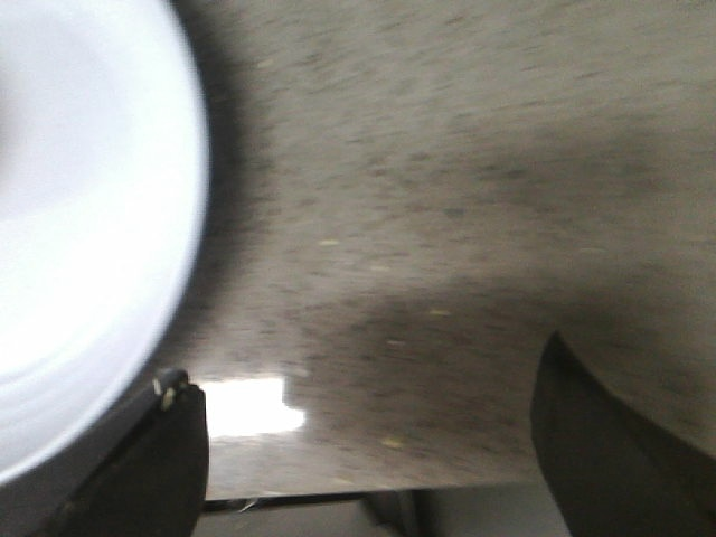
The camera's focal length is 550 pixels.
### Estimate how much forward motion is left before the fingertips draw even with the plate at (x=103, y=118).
121mm or so.

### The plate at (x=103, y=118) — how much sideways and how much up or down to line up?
The offset is 101mm left and 45mm up.

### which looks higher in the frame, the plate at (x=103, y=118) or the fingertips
In the frame, the plate at (x=103, y=118) appears higher than the fingertips.

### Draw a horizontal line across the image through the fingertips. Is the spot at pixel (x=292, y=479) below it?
Yes.

